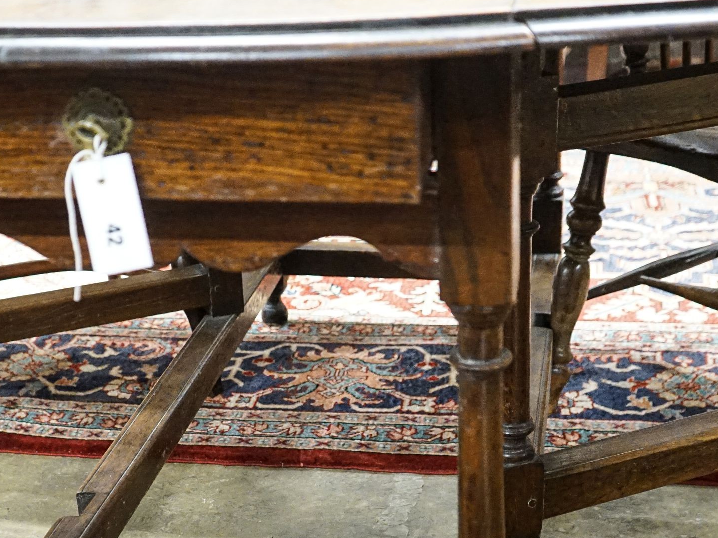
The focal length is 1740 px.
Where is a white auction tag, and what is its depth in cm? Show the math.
Position in the image: (111, 214)
Edge pixels: (98, 158), (126, 271)
Apparent size = √((126 - 98)² + (271 - 158)²) = 116 px
Real size ≈ 8.1 cm
Depth = focal length × real size / apparent size = 1740 × 8.1 / 116 = 121.5 cm
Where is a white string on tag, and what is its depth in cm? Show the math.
Position in the image: (72, 203)
Edge pixels: (72, 299), (95, 126)
Apparent size = √((95 - 72)² + (299 - 126)²) = 175 px
Real size ≈ 12.0 cm
Depth = focal length × real size / apparent size = 1740 × 12.0 / 175 = 119.3 cm
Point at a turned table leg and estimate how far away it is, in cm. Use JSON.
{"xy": [478, 438], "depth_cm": 132.1}
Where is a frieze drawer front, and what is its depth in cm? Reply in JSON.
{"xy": [167, 134], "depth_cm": 119.7}
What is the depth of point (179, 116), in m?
1.188
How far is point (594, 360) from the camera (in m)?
2.467
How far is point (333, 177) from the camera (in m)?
1.184
